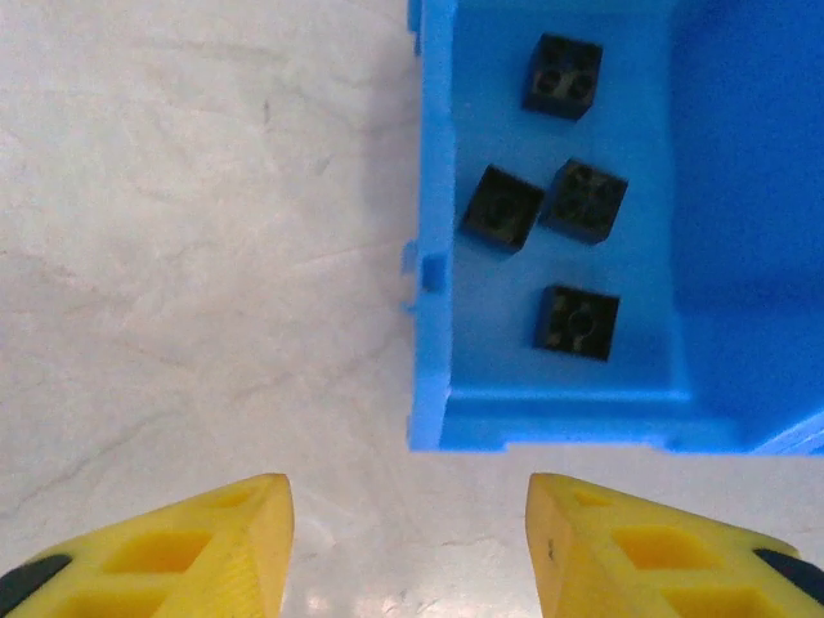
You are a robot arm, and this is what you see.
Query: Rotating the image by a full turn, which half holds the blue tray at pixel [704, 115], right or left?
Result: right
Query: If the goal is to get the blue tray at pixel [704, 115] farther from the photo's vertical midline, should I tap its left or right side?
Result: left
